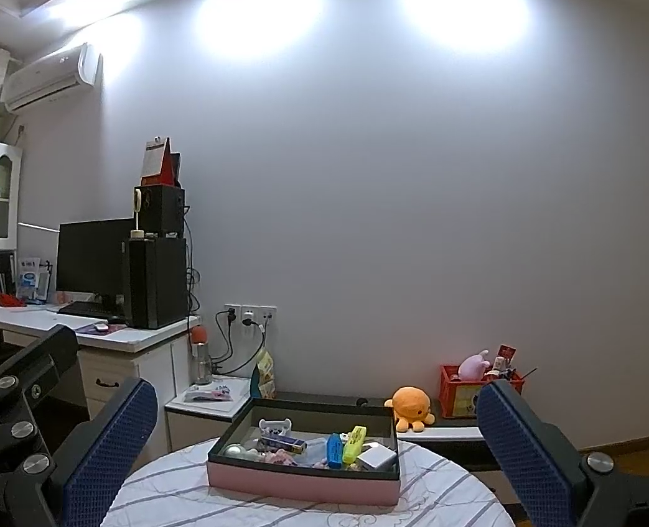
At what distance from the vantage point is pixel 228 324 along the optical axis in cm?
167.6

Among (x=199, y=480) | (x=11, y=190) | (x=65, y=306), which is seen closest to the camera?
(x=199, y=480)

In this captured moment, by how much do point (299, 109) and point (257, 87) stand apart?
9.57 inches

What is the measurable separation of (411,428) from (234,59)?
1.81 m

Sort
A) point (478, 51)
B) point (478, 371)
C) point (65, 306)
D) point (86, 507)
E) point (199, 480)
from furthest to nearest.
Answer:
point (65, 306)
point (478, 51)
point (478, 371)
point (199, 480)
point (86, 507)

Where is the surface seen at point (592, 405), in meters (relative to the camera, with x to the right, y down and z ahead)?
(1.325, 0.684, 1.452)

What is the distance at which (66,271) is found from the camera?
164.3cm

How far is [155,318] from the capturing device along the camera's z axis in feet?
4.62

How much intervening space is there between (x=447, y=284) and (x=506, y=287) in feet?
0.88

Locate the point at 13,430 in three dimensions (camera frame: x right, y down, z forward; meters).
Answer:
(-0.082, 0.044, 0.069)

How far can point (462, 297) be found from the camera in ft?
5.06

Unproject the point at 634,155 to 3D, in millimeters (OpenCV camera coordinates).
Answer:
(1550, -549, 1390)

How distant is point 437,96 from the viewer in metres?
1.53

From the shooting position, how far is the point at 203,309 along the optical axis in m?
1.71

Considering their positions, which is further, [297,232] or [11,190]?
[11,190]

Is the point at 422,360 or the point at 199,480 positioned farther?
the point at 422,360

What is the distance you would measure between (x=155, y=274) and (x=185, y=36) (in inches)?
51.12

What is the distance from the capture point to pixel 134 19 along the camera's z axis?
69.00 inches

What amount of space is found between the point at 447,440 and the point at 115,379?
3.954ft

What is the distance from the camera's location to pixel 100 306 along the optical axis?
1635 millimetres

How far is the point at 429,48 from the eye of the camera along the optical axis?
1.52m

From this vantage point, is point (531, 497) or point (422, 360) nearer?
point (531, 497)

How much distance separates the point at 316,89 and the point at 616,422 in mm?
2231
